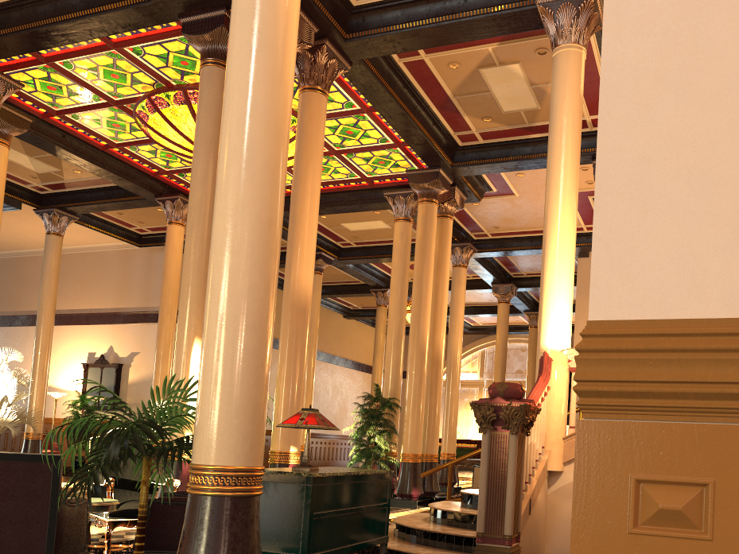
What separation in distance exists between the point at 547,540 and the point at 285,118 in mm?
4980

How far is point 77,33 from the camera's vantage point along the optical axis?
951cm

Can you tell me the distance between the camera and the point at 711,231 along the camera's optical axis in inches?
52.3

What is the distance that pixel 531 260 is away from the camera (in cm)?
1871

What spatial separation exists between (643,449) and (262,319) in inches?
99.6

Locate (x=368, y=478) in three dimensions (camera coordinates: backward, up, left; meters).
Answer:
(-4.92, -1.47, 0.00)

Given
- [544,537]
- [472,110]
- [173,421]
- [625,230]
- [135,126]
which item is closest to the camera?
[625,230]

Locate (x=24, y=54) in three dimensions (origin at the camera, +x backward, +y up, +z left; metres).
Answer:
(-10.73, 2.98, 4.76)

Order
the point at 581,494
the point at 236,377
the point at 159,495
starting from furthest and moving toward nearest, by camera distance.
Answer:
the point at 159,495
the point at 236,377
the point at 581,494

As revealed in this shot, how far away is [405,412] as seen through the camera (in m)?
11.7

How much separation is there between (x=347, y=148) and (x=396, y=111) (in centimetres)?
225

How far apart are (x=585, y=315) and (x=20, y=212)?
560 inches

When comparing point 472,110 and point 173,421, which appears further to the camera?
point 472,110

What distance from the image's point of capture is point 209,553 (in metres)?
3.20

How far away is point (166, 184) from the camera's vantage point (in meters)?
15.2

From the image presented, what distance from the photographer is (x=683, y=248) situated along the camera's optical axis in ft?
4.41

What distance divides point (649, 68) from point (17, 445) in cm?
2260

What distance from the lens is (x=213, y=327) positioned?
11.5 ft

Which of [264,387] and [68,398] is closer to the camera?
[264,387]

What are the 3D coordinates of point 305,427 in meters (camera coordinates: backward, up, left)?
(-4.48, -0.98, 0.41)

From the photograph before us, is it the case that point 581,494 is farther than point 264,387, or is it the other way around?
point 264,387

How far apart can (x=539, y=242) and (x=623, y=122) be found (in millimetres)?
15584

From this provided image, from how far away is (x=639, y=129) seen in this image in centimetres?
145
